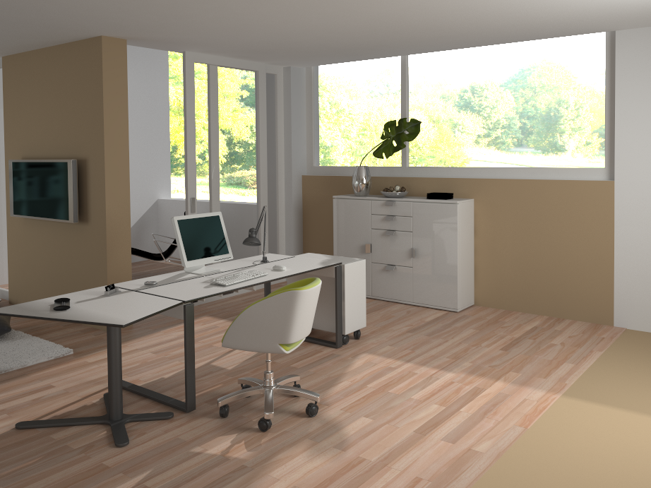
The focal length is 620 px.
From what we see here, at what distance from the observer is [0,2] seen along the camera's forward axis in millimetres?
4107

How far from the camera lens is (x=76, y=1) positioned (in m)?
4.10

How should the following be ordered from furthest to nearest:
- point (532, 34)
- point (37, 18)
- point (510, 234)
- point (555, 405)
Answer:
1. point (510, 234)
2. point (532, 34)
3. point (37, 18)
4. point (555, 405)

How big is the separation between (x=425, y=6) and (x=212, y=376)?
3053mm

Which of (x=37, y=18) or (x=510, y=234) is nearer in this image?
(x=37, y=18)

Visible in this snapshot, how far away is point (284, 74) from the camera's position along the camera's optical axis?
7.39 meters

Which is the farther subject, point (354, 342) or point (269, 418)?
point (354, 342)

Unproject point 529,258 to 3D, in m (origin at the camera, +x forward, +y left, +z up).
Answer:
(6.04, -1.98, -0.14)

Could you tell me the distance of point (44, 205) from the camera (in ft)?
19.4

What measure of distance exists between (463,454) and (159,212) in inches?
279

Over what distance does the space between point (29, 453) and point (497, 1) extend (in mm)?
4007

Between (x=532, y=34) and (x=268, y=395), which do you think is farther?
(x=532, y=34)

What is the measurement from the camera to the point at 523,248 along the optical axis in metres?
6.06

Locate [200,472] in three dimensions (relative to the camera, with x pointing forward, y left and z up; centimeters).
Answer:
(324, 62, -112)

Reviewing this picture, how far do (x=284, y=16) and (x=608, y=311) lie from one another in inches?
151

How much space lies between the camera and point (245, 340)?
3742 mm

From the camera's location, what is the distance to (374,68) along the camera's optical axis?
6949mm

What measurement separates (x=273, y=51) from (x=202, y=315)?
275 centimetres

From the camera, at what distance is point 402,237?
645 cm

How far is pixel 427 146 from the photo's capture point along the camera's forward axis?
6670 mm

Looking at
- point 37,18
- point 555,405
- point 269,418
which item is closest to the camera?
point 269,418

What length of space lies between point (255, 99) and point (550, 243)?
355 centimetres

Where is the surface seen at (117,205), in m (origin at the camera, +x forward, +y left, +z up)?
(5.61, 1.87, 0.35)
